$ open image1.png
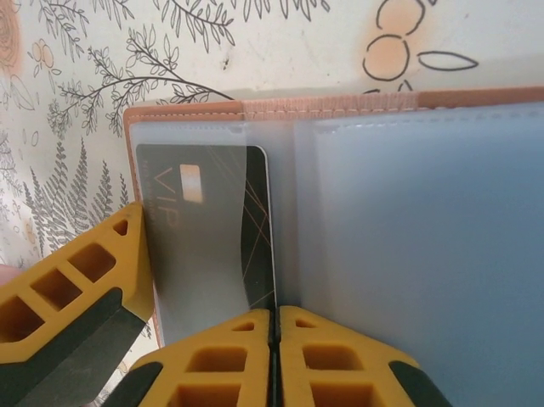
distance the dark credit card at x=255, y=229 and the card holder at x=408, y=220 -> 41 millimeters
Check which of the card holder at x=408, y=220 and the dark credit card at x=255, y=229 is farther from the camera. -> the dark credit card
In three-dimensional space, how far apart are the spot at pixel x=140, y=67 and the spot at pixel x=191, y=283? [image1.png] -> 76 millimeters
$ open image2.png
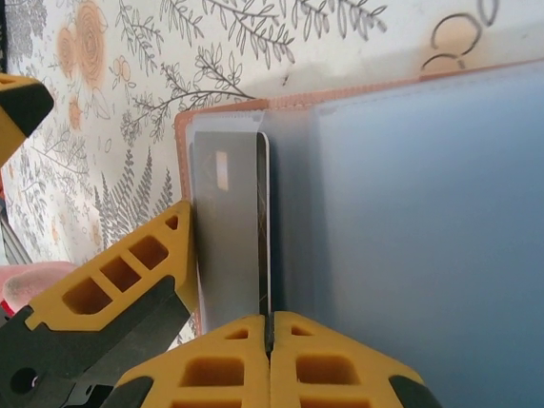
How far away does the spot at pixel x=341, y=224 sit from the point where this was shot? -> 91 millimeters
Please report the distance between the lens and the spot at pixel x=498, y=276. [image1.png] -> 63 millimeters
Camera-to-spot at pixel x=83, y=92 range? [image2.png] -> 224 millimeters
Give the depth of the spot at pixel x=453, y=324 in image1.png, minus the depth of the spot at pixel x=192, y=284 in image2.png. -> -60 millimeters
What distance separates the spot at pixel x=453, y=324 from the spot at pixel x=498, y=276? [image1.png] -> 14 millimeters
